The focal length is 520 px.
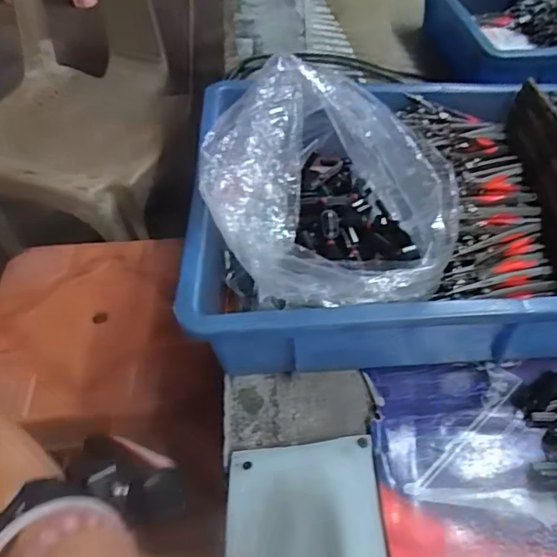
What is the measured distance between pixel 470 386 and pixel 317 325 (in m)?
0.138

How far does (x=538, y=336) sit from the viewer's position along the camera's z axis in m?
0.343

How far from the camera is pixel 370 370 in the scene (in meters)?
0.379

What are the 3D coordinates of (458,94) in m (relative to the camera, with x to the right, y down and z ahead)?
(0.177, -0.176, 0.509)

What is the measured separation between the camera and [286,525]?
0.302 m

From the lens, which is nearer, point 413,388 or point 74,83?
point 413,388

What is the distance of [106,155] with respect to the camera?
108.4 cm

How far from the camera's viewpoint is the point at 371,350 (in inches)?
14.22

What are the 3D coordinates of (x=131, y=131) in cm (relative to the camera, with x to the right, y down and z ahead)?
(-27.2, -27.5, 112.6)

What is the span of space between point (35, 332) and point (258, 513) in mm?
470

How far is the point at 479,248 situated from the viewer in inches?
15.12

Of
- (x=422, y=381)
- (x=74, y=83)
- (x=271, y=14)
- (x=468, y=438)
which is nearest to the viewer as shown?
(x=468, y=438)

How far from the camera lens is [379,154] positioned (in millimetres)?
415

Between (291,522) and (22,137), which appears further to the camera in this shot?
(22,137)

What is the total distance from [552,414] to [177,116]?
37.80 inches

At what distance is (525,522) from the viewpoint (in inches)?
11.58

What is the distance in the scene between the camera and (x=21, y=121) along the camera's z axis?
116.2 cm

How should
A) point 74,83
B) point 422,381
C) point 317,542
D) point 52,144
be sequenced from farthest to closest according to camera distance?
point 74,83 → point 52,144 → point 422,381 → point 317,542

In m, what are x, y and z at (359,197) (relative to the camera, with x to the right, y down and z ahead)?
(0.070, -0.066, 0.442)

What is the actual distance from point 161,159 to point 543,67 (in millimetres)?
668

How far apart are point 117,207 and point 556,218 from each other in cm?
78.7

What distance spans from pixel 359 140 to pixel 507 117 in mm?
170
